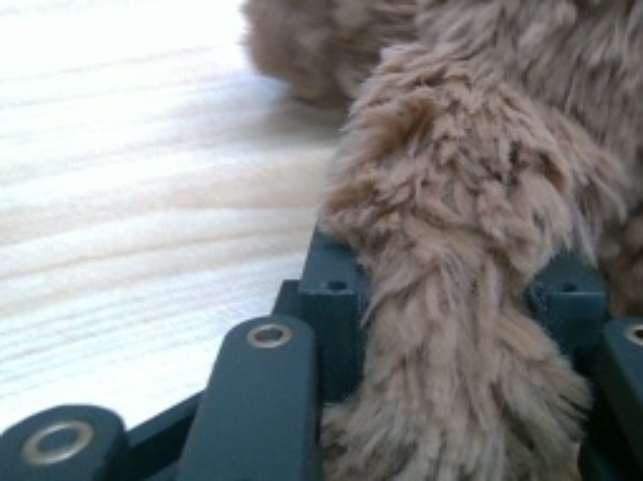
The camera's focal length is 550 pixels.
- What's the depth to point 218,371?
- 6.9 cm, roughly.
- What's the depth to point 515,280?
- 8.0 cm, roughly.
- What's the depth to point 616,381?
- 6.4 cm, roughly.
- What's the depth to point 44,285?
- 15.5 cm, roughly.
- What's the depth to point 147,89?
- 19.2 cm, roughly.
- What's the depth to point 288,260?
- 15.8 cm, roughly.
